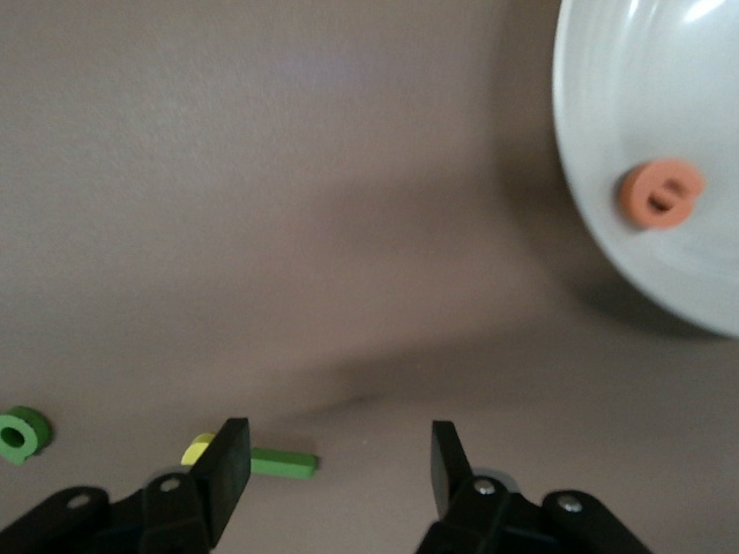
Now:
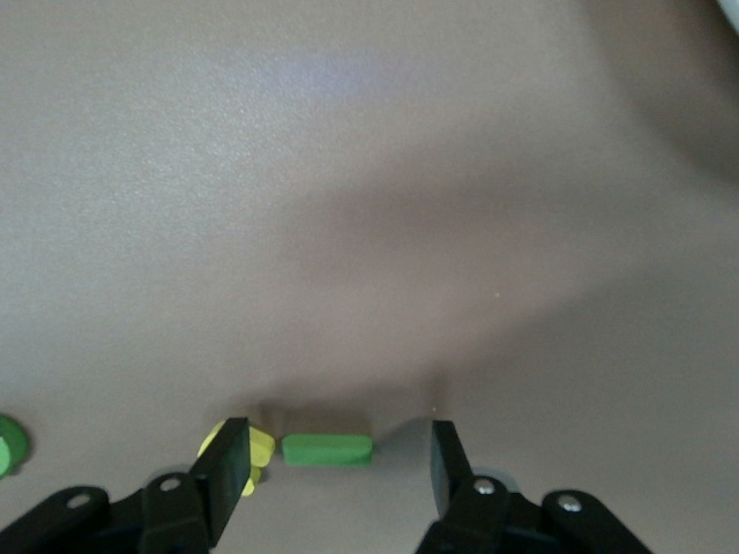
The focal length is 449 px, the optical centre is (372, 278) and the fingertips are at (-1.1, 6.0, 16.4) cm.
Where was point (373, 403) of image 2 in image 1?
[321, 423]
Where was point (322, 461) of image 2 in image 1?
[276, 471]
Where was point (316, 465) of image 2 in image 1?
[271, 473]
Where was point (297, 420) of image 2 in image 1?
[260, 436]
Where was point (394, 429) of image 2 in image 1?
[333, 449]
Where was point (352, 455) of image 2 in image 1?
[299, 468]
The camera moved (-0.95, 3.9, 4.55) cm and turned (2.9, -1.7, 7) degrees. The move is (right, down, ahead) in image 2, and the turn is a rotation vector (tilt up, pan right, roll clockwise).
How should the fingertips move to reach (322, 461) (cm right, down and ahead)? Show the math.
In image 1: (276, 471)
Lens distortion: small
With the camera's turn undone = (276, 471) rotated by (-2.9, 1.7, -7) degrees = (314, 507)
Disparity in y = 507 - 461 = 46 px
Pixels from centre = 507 - 278 = 229 px
Depth = (focal length · move down - pixels from centre · move ahead) / disparity = (449 · 3.9 - 229 · 4.55) / 46 = (1751.1 - 1041.95) / 46 = 709.15 / 46 = 15.4 cm
Right of the camera = (x - centre x) · depth / focal length = (322 - 372) · 15.4 / 449 = -1.7 cm
Down from the camera = (y - centre y) · depth / focal length = (461 - 278) · 15.4 / 449 = 6.3 cm
From the fingertips = (right, down, depth) - fingertips = (-1.7, 6.3, 15.4) - (-1.1, 6.0, 16.4) = (-0.6, 0.3, -1.0) cm
Between the fingers? yes
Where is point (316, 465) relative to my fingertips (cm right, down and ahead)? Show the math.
In image 1: (271, 473)
Lens distortion: small
With the camera's turn undone = (271, 473) rotated by (-2.9, 1.7, -7) degrees = (309, 510)
Disparity in y = 510 - 465 = 45 px
Pixels from centre = 510 - 278 = 232 px
Depth = (focal length · move down - pixels from centre · move ahead) / disparity = (449 · 3.9 - 232 · 4.55) / 45 = (1751.1 - 1055.6) / 45 = 695.5 / 45 = 15.5 cm
Right of the camera = (x - centre x) · depth / focal length = (316 - 372) · 15.5 / 449 = -1.9 cm
Down from the camera = (y - centre y) · depth / focal length = (465 - 278) · 15.5 / 449 = 6.5 cm
From the fingertips = (right, down, depth) - fingertips = (-1.9, 6.5, 15.5) - (-1.1, 6.0, 16.4) = (-0.8, 0.5, -0.9) cm
Between the fingers? yes
